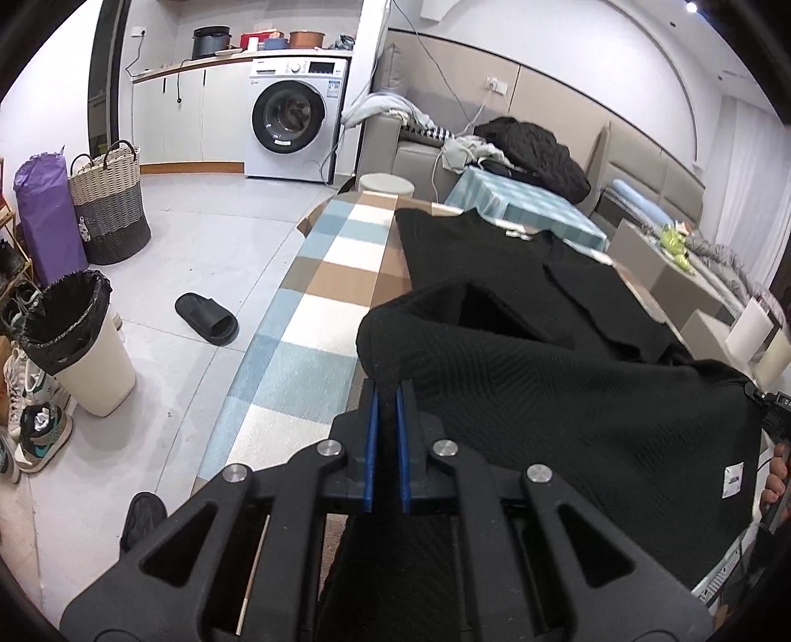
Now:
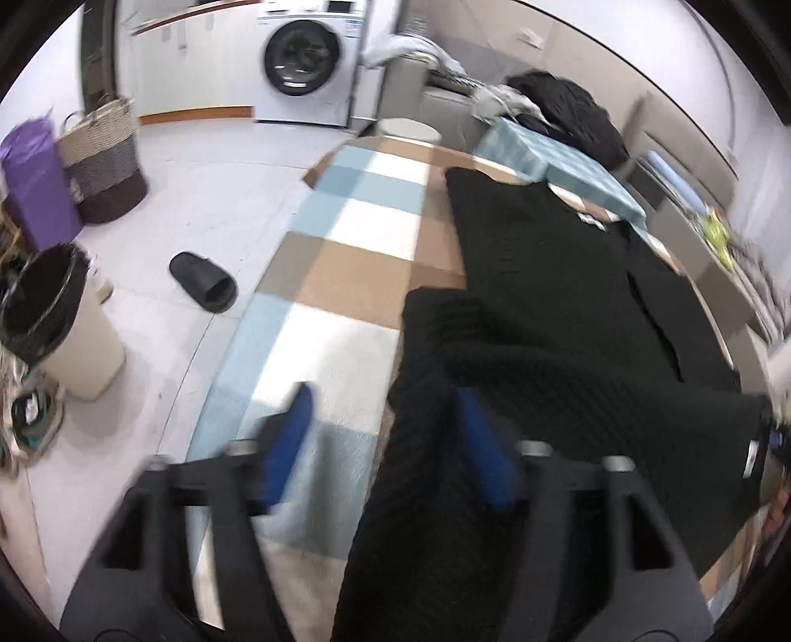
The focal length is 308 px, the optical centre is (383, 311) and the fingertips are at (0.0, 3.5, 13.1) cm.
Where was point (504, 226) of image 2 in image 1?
[441, 245]
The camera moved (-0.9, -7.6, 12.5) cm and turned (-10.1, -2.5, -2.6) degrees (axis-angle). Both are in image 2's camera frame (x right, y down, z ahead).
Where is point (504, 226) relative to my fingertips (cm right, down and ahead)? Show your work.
Match in image 1: (441, 245)
Lens distortion: too large to triangulate
Estimated depth ≈ 28.6 cm
Right of the camera ≈ 12.2 cm
Down from the camera ≈ -8.6 cm
From the fingertips = (right, down, depth) - fingertips = (12.2, -8.6, 28.6) - (0.0, 3.5, 13.1) = (12.2, -12.1, 15.5) cm
Is that point where the fingertips would close? no
